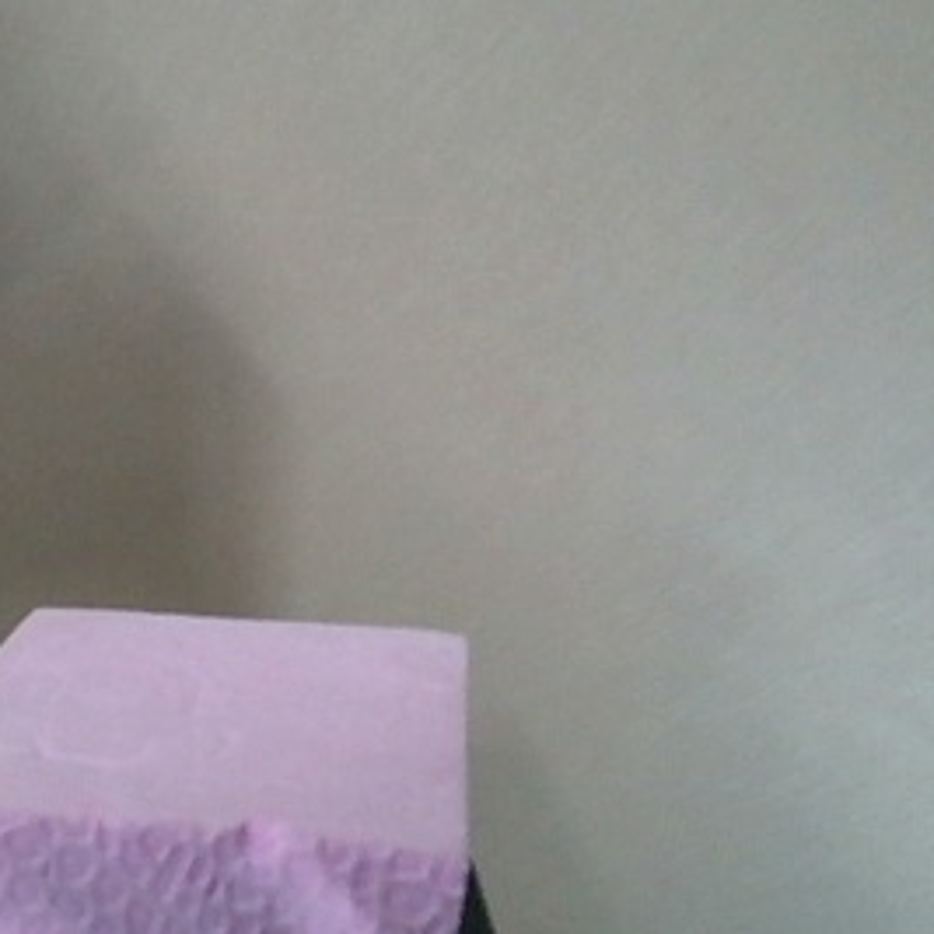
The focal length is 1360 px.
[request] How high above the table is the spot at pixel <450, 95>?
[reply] 0 millimetres.
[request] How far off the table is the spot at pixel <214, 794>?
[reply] 129 millimetres.
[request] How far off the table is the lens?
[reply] 246 millimetres.
